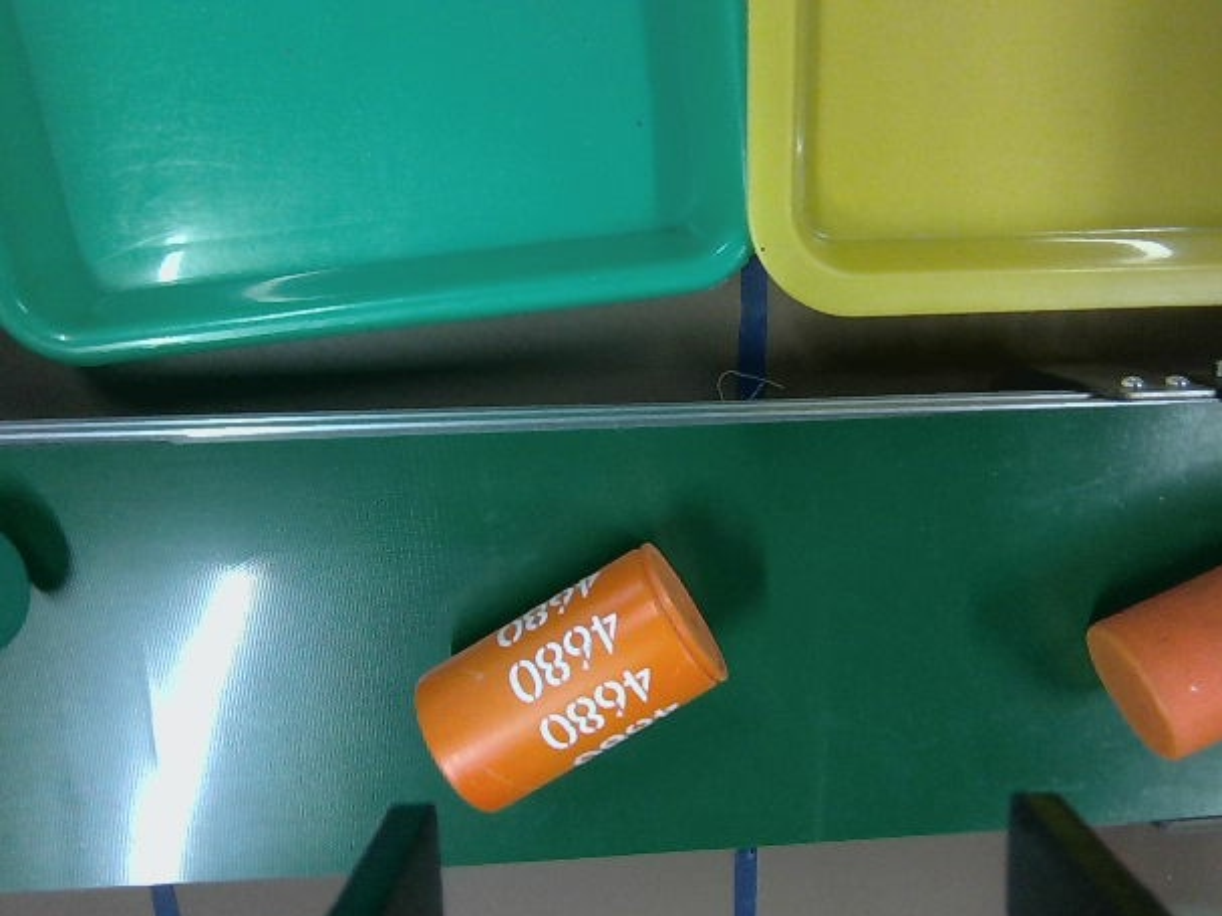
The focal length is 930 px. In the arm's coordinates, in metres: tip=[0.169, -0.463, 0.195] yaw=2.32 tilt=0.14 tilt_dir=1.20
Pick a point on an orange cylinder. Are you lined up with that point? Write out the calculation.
Orange cylinder: pixel (615, 653)
Where the gripper would land: (673, 632)
Error right in the picture: about -0.016 m
Error up in the picture: about -0.007 m
Picture right, in the arm's axes = (cos(yaw), sin(yaw)) = (cos(2.32), sin(2.32)) = (-0.681, 0.732)
Picture up, in the arm's axes = (-sin(yaw), cos(yaw)) = (-0.732, -0.681)
Move = error right * picture right + error up * picture up = -0.016 * (-0.681, 0.732) + (-0.007) * (-0.732, -0.681) = (0.016, -0.007) m
New position = tip + move = (0.169, -0.463) + (0.016, -0.007) = (0.185, -0.470) m
Length of the move = sqrt(0.016^2 + (-0.007)^2) = 0.017 m
Lined up (within 0.02 m)? 0.017 < 0.02, so yes
